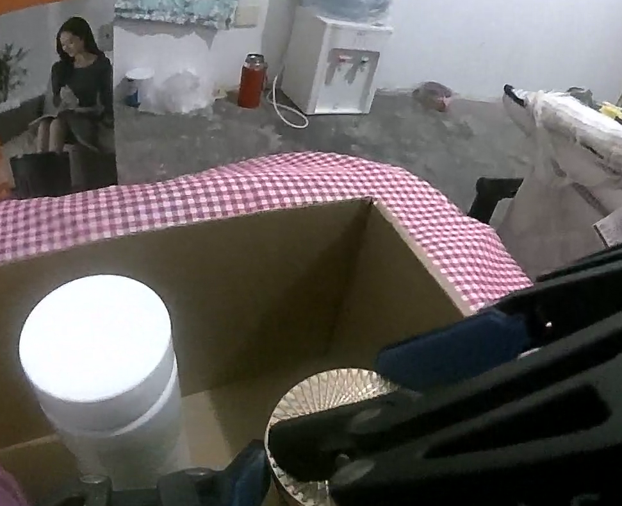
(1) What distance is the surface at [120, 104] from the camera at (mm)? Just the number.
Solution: 1454
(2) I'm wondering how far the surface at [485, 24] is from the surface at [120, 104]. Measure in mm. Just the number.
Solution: 1473
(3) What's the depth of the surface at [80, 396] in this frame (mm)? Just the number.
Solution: 119
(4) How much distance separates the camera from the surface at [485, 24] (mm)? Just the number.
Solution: 1799
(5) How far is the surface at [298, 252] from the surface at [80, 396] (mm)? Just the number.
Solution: 116
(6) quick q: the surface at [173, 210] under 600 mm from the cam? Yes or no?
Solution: yes
